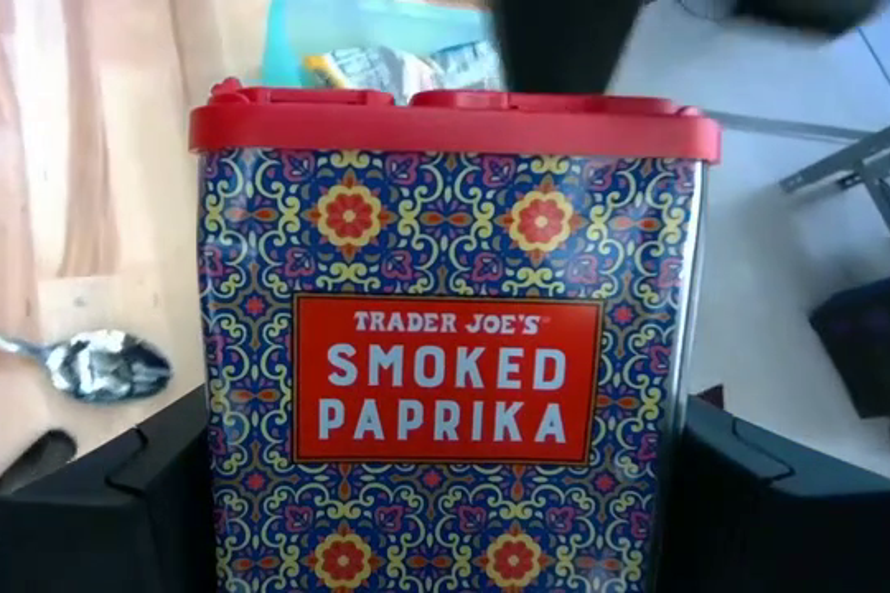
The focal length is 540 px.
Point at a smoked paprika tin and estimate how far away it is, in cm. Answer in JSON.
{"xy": [449, 238], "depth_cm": 6.5}
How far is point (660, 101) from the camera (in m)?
0.064
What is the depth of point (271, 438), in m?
0.068
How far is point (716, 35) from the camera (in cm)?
283.4
